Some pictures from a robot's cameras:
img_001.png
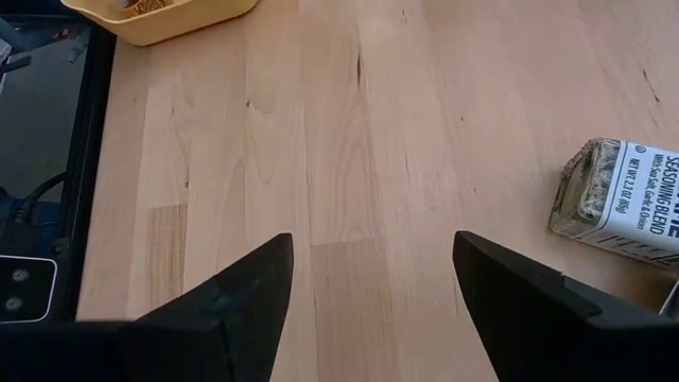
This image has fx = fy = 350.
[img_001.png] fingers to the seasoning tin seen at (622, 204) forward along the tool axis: 3.9 centimeters.
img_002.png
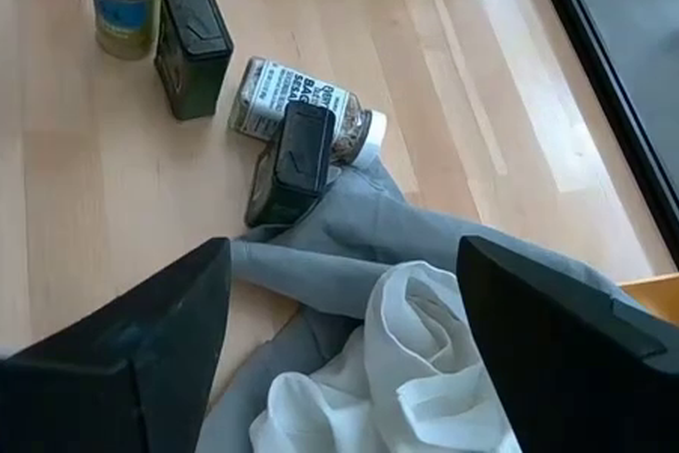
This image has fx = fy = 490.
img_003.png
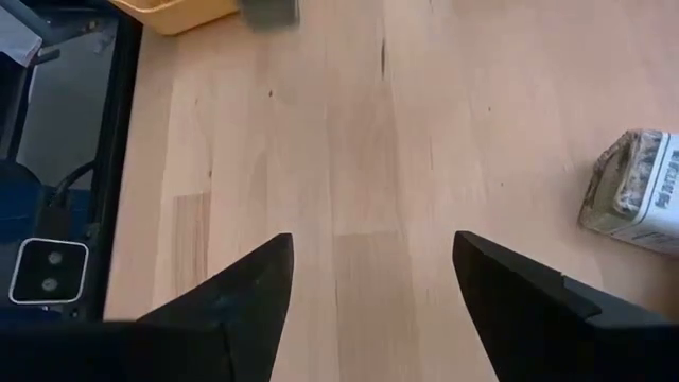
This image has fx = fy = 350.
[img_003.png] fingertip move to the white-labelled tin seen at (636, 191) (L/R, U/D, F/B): 11.5 centimeters right, 0.6 centimeters up, 3.8 centimeters forward.
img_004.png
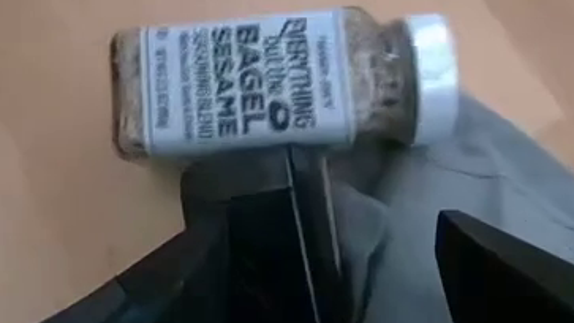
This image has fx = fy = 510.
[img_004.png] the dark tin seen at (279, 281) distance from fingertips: 1.5 centimeters.
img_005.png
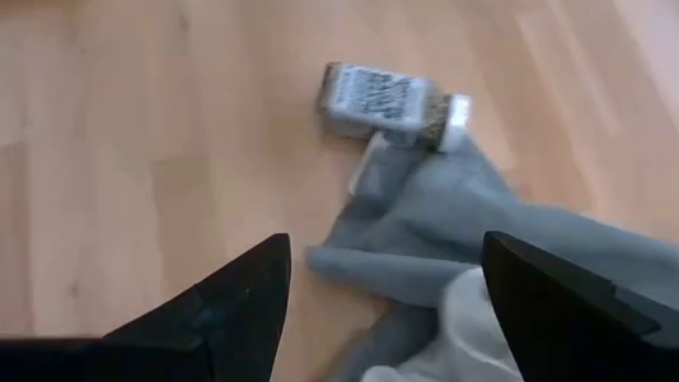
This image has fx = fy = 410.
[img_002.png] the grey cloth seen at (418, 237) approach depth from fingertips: 15.6 centimeters.
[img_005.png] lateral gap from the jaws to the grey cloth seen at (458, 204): 5.7 centimeters right.
